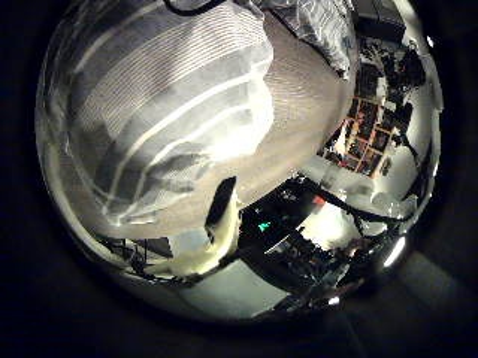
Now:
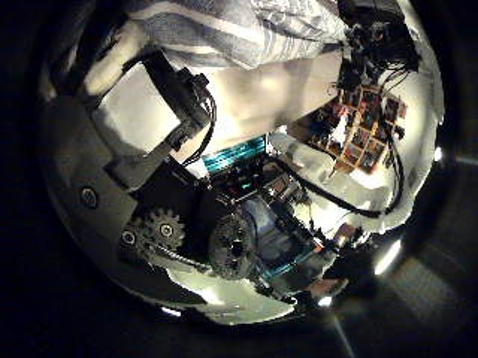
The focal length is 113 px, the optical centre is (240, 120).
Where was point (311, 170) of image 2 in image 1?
[356, 200]
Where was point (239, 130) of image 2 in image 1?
[287, 166]
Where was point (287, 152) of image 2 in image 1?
[322, 181]
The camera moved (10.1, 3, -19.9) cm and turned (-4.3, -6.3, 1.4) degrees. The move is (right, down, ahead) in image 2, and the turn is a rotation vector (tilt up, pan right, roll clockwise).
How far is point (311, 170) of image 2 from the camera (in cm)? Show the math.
In image 1: (356, 200)
Lens distortion: too large to triangulate
Estimated depth: about 35.2 cm
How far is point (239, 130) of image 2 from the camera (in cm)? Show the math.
In image 1: (287, 166)
Lens distortion: small
Corrected for the turn = (287, 166) rotated by (4.3, 6.3, -1.4) degrees = (302, 157)
Disparity in x = 302 - 239 = 63 px
Pixels from centre = 302 - 240 = 62 px
Depth = (focal length * move right - pixels from centre * move ahead) / disparity = (113 * 10.1 - 62 * (-19.9)) / 63 = (1141.3 - (-1233.8)) / 63 = 2375.1 / 63 = 37.7 cm
